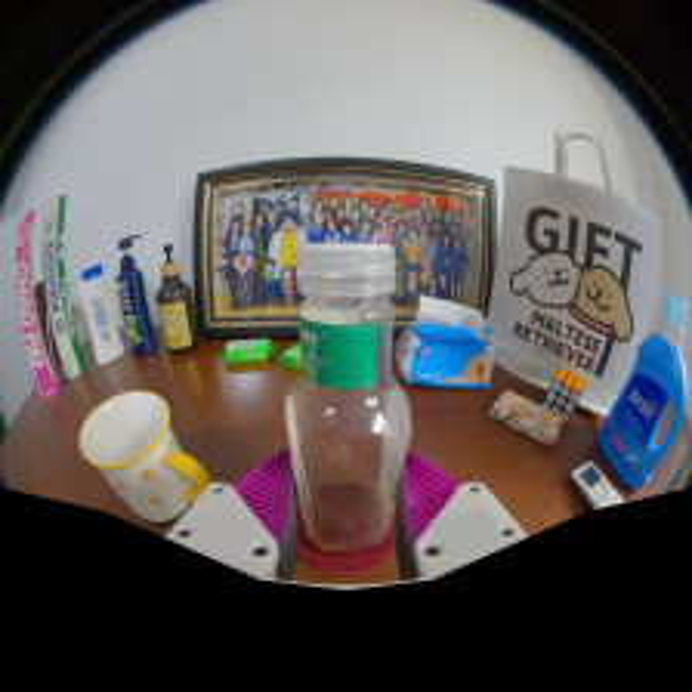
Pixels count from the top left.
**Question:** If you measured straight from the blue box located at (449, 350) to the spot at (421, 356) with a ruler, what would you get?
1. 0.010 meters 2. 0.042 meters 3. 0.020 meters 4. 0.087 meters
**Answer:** 2.

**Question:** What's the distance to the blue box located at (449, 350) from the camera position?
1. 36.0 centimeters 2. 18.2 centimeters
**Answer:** 1.

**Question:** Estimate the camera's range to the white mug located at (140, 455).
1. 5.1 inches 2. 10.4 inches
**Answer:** 1.

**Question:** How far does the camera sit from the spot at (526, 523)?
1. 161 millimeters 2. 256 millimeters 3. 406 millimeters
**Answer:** 1.

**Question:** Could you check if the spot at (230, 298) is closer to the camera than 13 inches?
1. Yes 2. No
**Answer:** 2.

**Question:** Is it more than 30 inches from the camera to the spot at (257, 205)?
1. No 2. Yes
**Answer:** 1.

